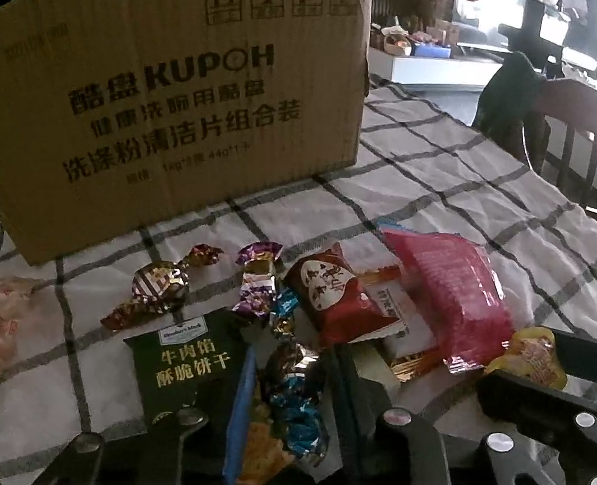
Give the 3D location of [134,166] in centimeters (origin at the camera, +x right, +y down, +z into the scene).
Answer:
(-8.4, -4.0, 16.3)

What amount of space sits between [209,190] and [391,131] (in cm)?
17.3

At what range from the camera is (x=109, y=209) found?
0.171 metres

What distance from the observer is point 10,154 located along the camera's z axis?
12.0 centimetres

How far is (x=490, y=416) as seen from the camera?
0.110 metres

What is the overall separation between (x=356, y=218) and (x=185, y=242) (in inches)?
3.83

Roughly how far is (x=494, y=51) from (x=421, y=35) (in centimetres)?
106.2

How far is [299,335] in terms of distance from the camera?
135mm

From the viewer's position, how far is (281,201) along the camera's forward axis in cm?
20.8

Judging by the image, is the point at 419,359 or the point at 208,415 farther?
the point at 419,359

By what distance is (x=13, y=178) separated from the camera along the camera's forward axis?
128 mm

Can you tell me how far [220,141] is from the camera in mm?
178

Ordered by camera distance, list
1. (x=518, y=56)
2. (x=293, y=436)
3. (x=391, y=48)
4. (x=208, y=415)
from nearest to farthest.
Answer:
(x=208, y=415) → (x=293, y=436) → (x=518, y=56) → (x=391, y=48)

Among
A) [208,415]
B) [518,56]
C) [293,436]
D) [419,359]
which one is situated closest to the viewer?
[208,415]

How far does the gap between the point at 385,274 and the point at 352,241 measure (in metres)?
0.035

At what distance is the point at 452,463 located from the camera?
2.42 inches

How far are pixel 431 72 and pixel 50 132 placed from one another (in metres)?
2.432

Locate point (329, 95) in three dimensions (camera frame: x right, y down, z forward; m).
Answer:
(0.018, -0.085, 0.187)

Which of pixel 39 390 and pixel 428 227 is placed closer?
pixel 39 390

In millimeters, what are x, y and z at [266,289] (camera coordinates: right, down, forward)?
(-13, 19, 138)

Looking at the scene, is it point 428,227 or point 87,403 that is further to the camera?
point 428,227

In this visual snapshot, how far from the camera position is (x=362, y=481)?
0.199 ft

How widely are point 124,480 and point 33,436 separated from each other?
9.2 centimetres
